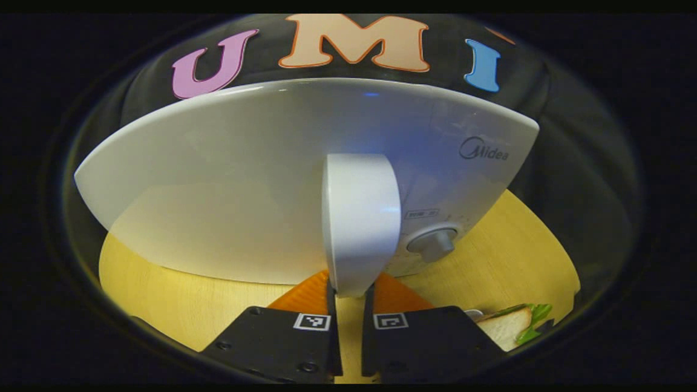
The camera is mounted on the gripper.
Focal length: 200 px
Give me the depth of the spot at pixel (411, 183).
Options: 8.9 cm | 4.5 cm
8.9 cm

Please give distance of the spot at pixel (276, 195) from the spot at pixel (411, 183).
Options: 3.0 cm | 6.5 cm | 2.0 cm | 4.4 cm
6.5 cm

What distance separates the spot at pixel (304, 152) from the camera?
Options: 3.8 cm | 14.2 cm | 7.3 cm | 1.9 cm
7.3 cm

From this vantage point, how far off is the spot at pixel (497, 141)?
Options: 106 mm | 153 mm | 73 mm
73 mm

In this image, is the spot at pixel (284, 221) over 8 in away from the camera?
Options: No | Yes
No

